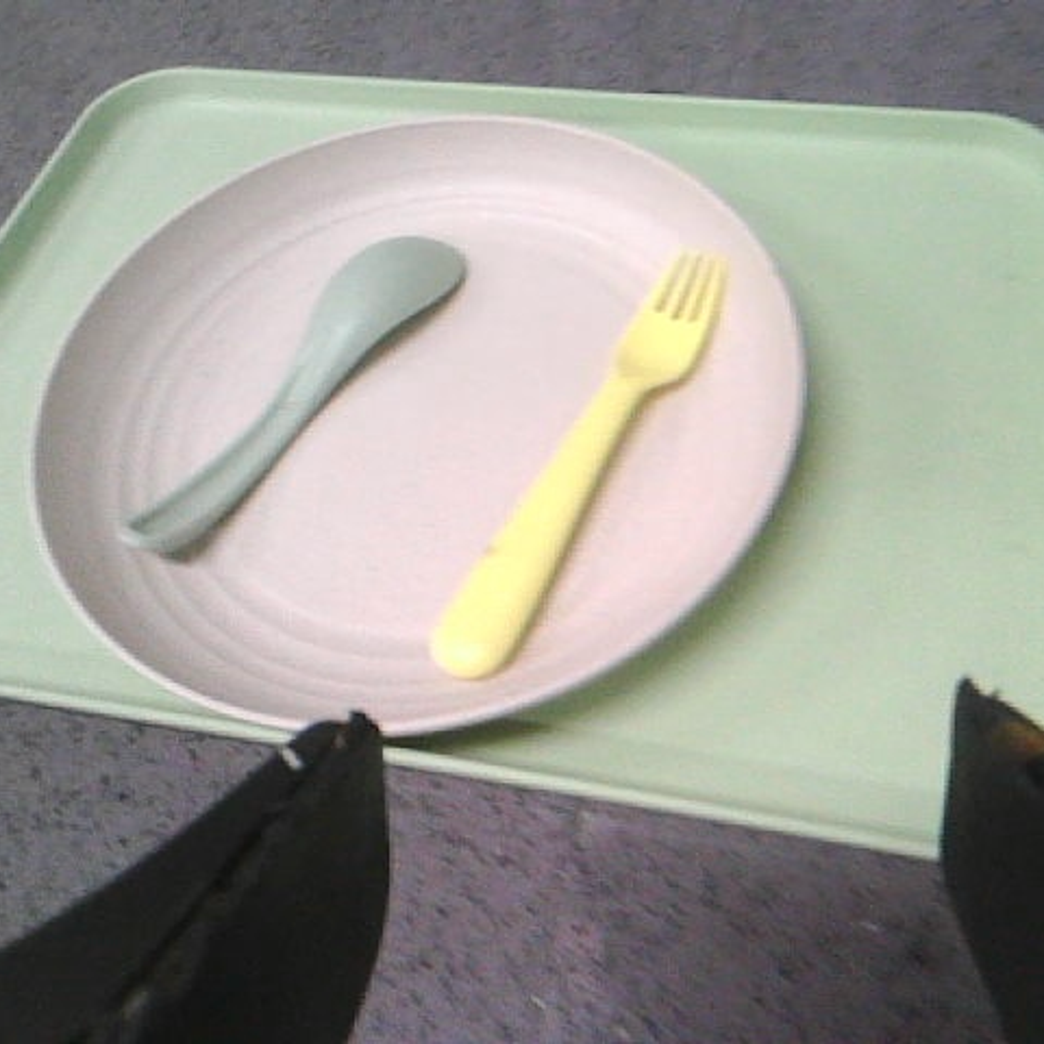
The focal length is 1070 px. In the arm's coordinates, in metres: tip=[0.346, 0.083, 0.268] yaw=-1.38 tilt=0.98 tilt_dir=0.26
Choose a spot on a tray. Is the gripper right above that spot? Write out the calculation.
Tray: at (931, 553)
Where the gripper would land: (734, 1035)
Error right in the image: about 0.063 m
Error up in the image: about 0.119 m
Image right, in the arm's axes = (cos(yaw), sin(yaw)) = (cos(-1.38), sin(-1.38)) = (0.190, -0.982)
Image up, in the arm's axes = (-sin(yaw), cos(yaw)) = (0.982, 0.190)
Move = error right * image right + error up * image up = 0.063 * (0.190, -0.982) + 0.119 * (0.982, 0.190) = (0.129, -0.039) m
Target = tip + move = (0.346, 0.083) + (0.129, -0.039) = (0.475, 0.044) m
Length of the move = sqrt(0.129^2 + (-0.039)^2) = 0.135 m
Lined up (within 0.02 m)? 0.135 >= 0.02, so no
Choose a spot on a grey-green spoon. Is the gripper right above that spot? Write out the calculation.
Grey-green spoon: at (394, 281)
Where the gripper would land: (734, 1035)
Error right in the image: about -0.097 m
Error up in the image: about 0.220 m
Image right, in the arm's axes = (cos(yaw), sin(yaw)) = (cos(-1.38), sin(-1.38)) = (0.190, -0.982)
Image up, in the arm's axes = (-sin(yaw), cos(yaw)) = (0.982, 0.190)
Move = error right * image right + error up * image up = -0.097 * (0.190, -0.982) + 0.220 * (0.982, 0.190) = (0.198, 0.137) m
Target = tip + move = (0.346, 0.083) + (0.198, 0.137) = (0.544, 0.220) m
Length of the move = sqrt(0.198^2 + 0.137^2) = 0.241 m
Lined up (within 0.02 m)? 0.241 >= 0.02, so no
